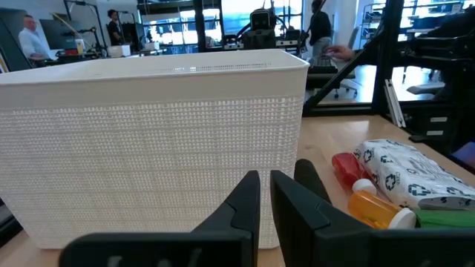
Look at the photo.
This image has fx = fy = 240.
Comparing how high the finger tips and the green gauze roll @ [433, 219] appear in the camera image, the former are higher.
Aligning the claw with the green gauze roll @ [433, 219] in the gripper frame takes 22.1 cm to the right and 13.5 cm down.
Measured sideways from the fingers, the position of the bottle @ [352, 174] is 17.8 cm to the right.
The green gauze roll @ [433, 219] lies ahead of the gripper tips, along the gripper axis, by 13.8 cm.
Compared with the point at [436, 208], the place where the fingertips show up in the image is higher.
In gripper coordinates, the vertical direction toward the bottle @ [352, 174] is down.
